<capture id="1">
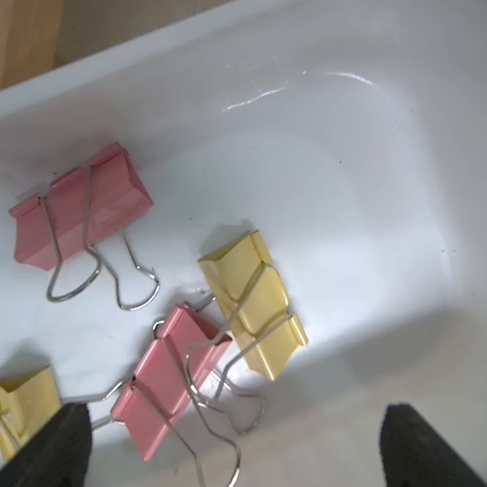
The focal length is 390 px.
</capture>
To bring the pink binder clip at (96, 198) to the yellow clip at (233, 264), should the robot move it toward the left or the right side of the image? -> right
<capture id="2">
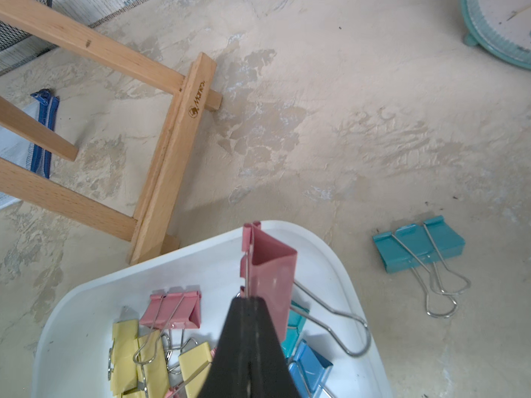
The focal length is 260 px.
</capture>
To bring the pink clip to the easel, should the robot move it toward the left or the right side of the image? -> left
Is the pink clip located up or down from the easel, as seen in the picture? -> down
